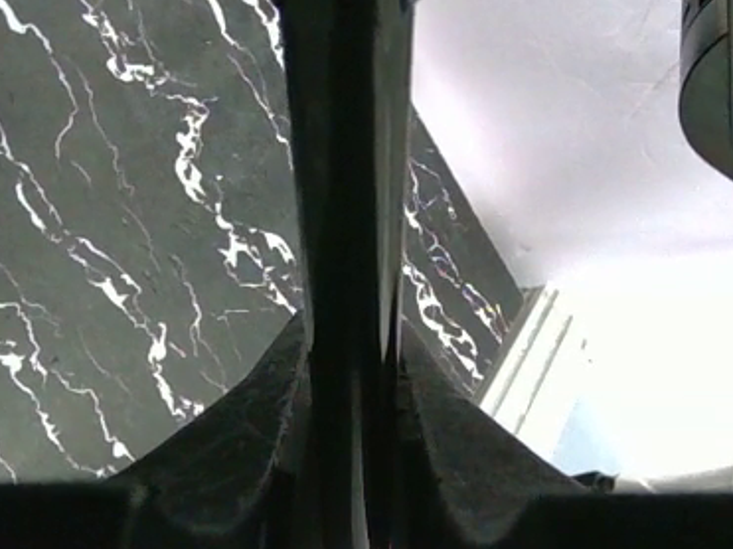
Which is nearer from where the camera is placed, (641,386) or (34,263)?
(34,263)

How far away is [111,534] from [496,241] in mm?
716

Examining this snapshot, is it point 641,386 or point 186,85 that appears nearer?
point 186,85

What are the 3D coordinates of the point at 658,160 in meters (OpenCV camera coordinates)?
(0.228, -0.089, 0.659)

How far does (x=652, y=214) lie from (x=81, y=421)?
475mm

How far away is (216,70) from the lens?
536 mm

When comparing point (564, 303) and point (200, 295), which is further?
point (564, 303)

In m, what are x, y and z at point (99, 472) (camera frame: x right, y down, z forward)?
(-0.128, 0.095, 0.416)

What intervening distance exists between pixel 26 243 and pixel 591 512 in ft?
1.373

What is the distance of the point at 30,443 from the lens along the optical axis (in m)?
0.395

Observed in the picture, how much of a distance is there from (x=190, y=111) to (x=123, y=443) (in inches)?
7.90

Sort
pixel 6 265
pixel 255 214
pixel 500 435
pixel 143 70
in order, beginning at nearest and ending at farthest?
pixel 500 435 < pixel 6 265 < pixel 143 70 < pixel 255 214

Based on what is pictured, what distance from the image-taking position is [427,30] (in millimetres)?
675

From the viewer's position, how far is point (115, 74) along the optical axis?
1.567 feet

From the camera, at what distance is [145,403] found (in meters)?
0.444

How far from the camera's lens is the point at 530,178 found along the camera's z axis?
0.713 meters

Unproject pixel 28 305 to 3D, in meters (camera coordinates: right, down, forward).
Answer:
(-0.161, 0.014, 0.408)

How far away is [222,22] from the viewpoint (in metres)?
0.550

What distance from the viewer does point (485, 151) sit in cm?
71.3

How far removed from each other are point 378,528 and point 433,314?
1.746 ft

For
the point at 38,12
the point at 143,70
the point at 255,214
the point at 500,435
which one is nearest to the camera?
the point at 500,435

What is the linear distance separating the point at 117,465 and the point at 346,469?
1.130 ft

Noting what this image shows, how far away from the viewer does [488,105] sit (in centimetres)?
69.0
